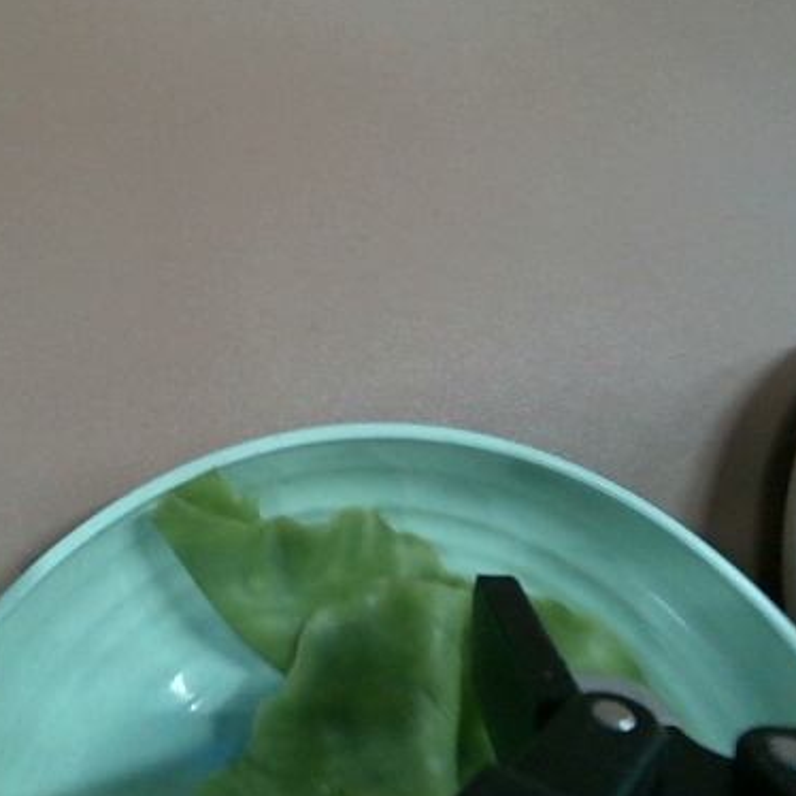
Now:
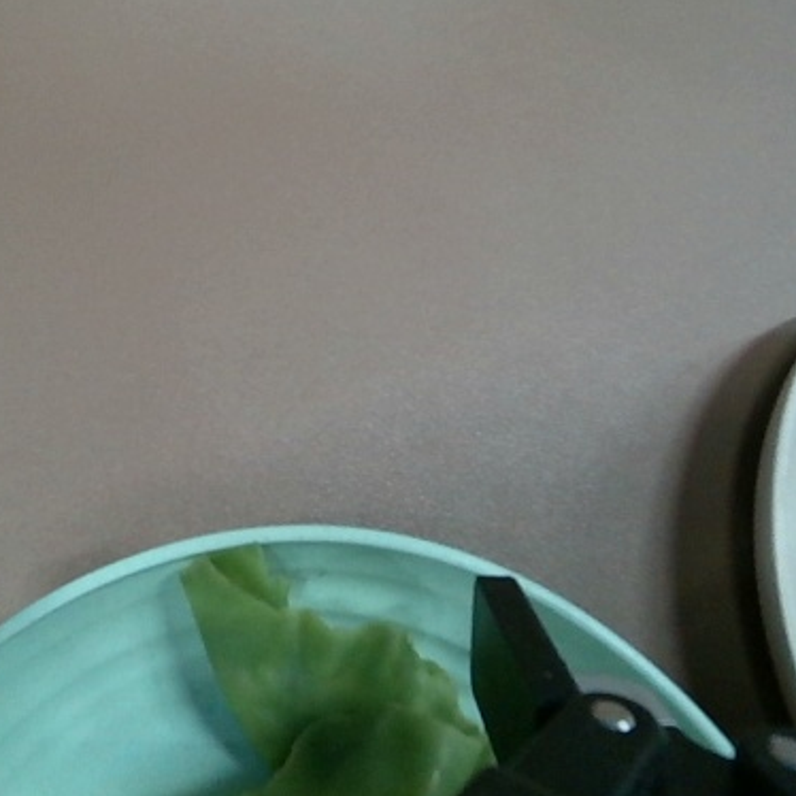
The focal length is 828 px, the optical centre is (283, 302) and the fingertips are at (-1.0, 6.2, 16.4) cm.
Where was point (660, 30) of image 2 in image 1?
[720, 36]
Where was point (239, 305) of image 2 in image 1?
[298, 278]
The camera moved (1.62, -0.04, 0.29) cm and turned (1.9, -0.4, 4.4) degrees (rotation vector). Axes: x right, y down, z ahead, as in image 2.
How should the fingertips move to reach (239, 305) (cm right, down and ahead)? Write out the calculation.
In image 1: (298, 278)
Lens distortion: small
With the camera's turn undone = (298, 278) rotated by (-1.9, 0.4, -4.4) degrees = (303, 304)
Parallax in x = 303 - 239 = 64 px
Pixels from centre = 303 - 283 = 20 px
Depth = (focal length * move right - pixels from centre * move ahead) / parallax = (828 * 1.62 - 20 * 0.29) / 64 = (1341.36 - 5.8) / 64 = 1335.56 / 64 = 20.9 cm
Right of the camera = (x - centre x) * depth / focal length = (239 - 283) * 20.9 / 828 = -1.1 cm
Down from the camera = (y - centre y) * depth / focal length = (305 - 302) * 20.9 / 828 = 0.1 cm
From the fingertips = (right, down, depth) - fingertips = (-1.1, 0.1, 20.9) - (-1.0, 6.2, 16.4) = (-0.1, -6.1, 4.5) cm
Between the fingers? no
